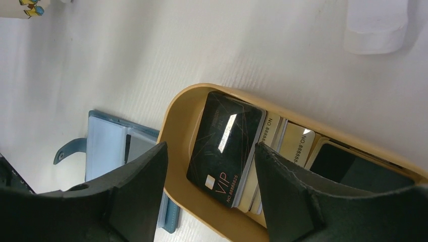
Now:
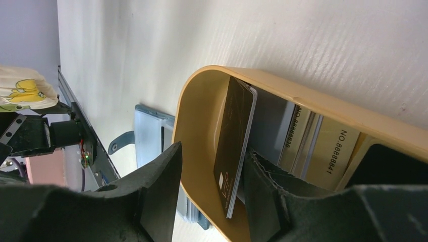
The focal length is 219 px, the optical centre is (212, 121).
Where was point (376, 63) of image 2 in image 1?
[271, 84]
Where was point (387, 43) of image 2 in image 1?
[274, 72]
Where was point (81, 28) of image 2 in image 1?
out of view
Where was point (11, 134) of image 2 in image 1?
out of view
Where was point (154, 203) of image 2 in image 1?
on the gripper
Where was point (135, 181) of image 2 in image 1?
on the gripper
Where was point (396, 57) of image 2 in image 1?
[280, 81]
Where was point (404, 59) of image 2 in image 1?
[284, 82]
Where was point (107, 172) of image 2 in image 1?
hidden
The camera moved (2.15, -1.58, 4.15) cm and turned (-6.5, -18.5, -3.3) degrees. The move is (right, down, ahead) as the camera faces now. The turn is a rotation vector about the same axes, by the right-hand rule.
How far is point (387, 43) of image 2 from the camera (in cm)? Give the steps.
Same point in image 1: (274, 72)
Lens distortion: small
With the camera's turn undone = (274, 72) rotated by (6.5, 18.5, 3.3) degrees = (370, 41)
Parallax in x = 370 − 387 = -17 px
Pixels from centre = 370 − 212 = 158 px
Depth = (focal length × move right − pixels from centre × move ahead) / parallax = (219 × 2.15 − 158 × 4.15) / (-17) = (470.85 − 655.7) / (-17) = -184.85 / (-17) = 10.9 cm
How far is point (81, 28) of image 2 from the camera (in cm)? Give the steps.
Same point in image 1: out of view, so can't triangulate
Estimated depth ≈ 46.7 cm
